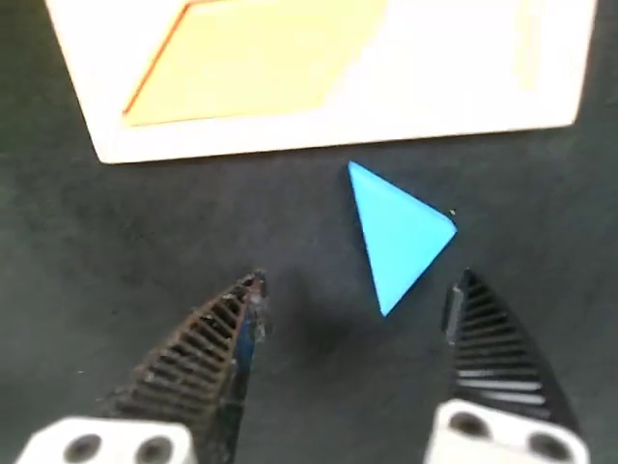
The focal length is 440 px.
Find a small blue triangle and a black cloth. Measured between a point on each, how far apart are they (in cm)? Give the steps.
Small blue triangle: pixel (407, 232), depth ≈ 12.9 cm
Black cloth: pixel (112, 248), depth ≈ 14.2 cm
Gap across the image ≈ 9.2 cm
Depth gap = 14.2 - 12.9 = 1.3 cm
Distance = √(gap across the image² + depth gap²) = √(9.2² + 1.3²) = 9.3 cm
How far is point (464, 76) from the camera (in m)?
0.112
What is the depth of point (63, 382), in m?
0.173
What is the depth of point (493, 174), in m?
0.127
